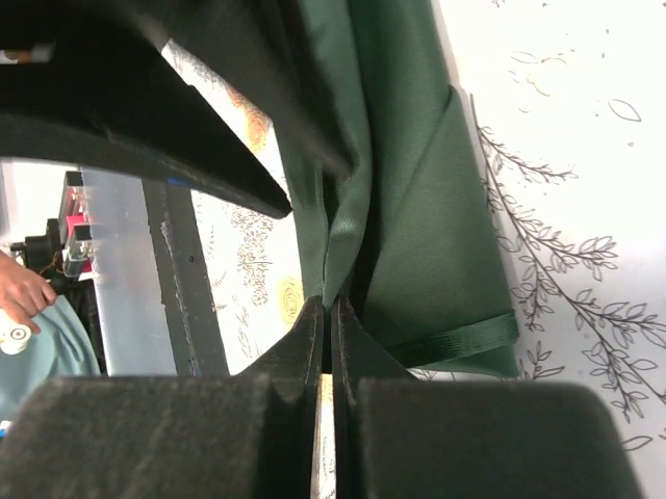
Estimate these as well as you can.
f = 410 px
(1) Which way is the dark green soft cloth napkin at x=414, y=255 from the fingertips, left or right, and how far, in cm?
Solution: right 2.9
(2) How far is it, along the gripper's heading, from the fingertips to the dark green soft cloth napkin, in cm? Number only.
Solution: 0.7
